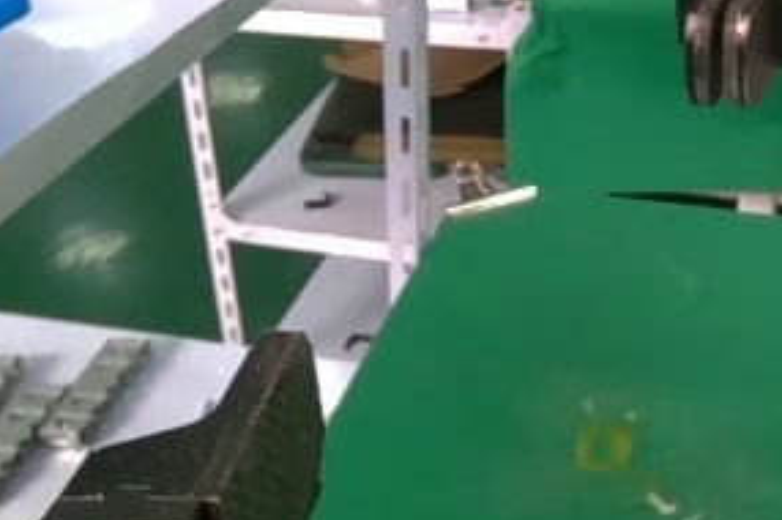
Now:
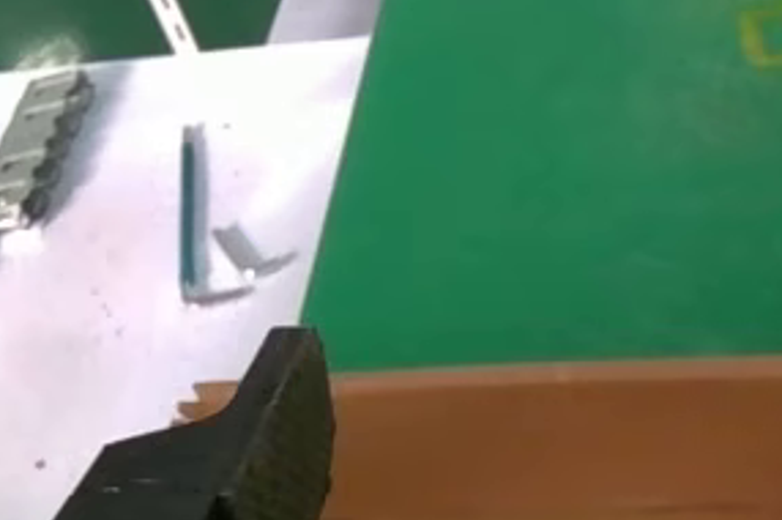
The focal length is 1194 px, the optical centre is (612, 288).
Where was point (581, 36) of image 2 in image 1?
[477, 420]
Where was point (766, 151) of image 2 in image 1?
out of view
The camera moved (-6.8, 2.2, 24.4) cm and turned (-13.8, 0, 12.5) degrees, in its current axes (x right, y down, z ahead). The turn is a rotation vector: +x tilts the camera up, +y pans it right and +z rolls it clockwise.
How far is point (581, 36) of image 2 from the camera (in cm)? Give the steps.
Match in image 1: (477, 420)
Lens distortion: small
Corrected for the turn = (477, 420) rotated by (13.8, 0, -12.5) degrees = (477, 160)
Shift in y = 160 - 36 = 124 px
Pixels from centre = 160 - 288 = -128 px
Depth = (focal length * move down - pixels from centre * move ahead) / shift = (1194 * 2.2 - (-128) * 24.4) / 124 = (2626.8 - (-3123.2)) / 124 = 5750 / 124 = 46.4 cm
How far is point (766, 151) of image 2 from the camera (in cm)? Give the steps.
Match in image 1: out of view, so can't triangulate
Depth: about 40.9 cm
